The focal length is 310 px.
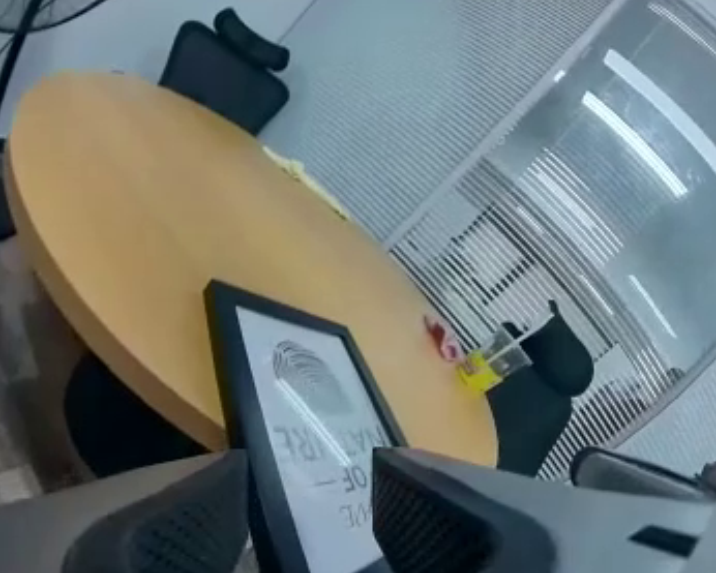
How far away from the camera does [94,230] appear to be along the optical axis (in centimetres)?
15.8

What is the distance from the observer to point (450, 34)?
3.398ft

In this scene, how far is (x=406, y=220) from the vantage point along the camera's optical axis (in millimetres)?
1121

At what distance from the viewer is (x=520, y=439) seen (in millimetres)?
827

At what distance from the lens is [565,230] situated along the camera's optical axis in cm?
97.3

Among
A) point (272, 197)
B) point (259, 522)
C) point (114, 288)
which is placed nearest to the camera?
point (259, 522)

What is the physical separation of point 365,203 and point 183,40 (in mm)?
954

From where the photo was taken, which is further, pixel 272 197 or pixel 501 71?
pixel 501 71

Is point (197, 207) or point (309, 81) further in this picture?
point (309, 81)

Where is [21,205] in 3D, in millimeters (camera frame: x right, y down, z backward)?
(-201, -53, -122)

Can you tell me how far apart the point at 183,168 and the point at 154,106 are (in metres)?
0.236

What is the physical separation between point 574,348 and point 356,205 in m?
0.871

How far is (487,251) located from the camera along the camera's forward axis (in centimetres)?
105.6

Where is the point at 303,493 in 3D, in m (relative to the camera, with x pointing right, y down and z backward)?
(-0.024, 0.102, -0.133)

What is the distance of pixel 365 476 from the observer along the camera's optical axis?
0.577ft

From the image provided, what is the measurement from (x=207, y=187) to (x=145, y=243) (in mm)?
183

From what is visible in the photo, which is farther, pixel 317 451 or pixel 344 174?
pixel 344 174

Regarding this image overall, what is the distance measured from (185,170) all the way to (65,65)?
1.320 m

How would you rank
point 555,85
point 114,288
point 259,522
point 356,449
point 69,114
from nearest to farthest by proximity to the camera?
point 259,522 → point 114,288 → point 356,449 → point 69,114 → point 555,85

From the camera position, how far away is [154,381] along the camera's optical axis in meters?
0.131

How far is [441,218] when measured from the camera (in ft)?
3.596

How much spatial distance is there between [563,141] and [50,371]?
5.936 feet

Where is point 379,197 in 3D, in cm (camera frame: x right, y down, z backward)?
(8.5, -33.1, -115.0)
